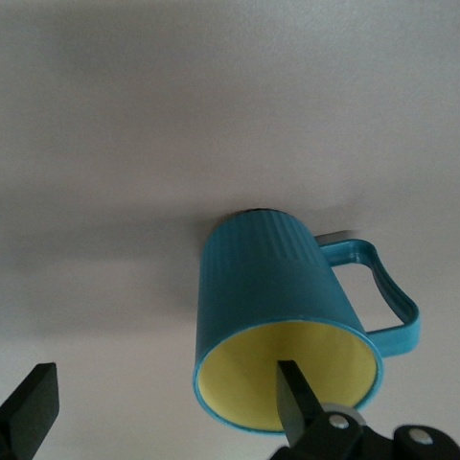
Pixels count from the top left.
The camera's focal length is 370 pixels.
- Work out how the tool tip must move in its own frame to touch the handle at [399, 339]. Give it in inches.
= 4.1 to the right; 0.4 up; 0.0 forward
